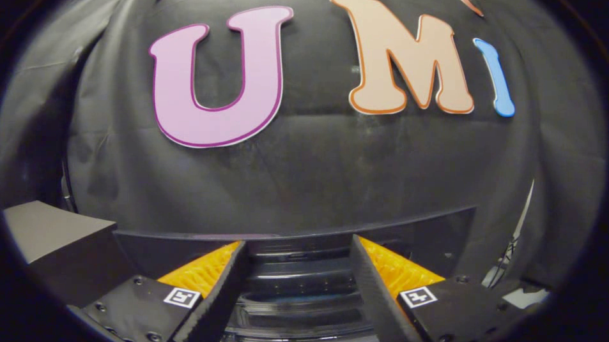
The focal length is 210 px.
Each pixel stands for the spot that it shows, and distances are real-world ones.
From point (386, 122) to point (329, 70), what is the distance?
143 millimetres

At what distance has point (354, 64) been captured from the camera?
308mm

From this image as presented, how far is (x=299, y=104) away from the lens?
1.069 ft

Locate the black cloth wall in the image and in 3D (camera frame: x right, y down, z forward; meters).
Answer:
(308, 168), at (0.006, -0.004, 0.353)

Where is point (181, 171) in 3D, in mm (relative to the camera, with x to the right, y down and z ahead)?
(-236, 2, 355)

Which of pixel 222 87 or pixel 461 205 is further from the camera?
pixel 461 205

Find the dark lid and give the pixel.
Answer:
(436, 226)

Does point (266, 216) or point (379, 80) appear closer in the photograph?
point (379, 80)

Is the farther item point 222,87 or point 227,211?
point 227,211

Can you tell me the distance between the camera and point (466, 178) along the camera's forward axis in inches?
14.71

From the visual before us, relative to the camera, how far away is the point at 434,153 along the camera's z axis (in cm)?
35.4

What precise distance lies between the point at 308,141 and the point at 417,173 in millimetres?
221

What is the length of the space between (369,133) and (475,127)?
282 millimetres

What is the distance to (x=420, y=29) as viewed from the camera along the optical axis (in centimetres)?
29.2

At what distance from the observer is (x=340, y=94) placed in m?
0.321

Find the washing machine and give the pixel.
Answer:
[301,326]

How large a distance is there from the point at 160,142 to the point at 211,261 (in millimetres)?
353

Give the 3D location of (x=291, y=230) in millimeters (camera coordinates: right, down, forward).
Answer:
(-24, 129, 380)

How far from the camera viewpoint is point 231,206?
36.8cm

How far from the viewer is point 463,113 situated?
1.116 feet
